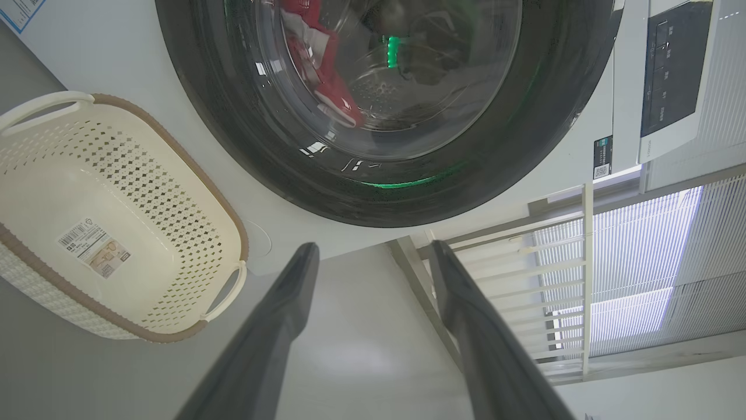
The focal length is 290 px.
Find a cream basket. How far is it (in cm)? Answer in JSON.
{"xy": [125, 247], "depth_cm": 43.0}
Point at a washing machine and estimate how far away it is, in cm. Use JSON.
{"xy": [376, 118], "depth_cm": 45.9}
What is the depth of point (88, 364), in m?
0.35
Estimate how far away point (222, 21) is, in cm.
31.0
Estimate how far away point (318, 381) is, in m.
0.75
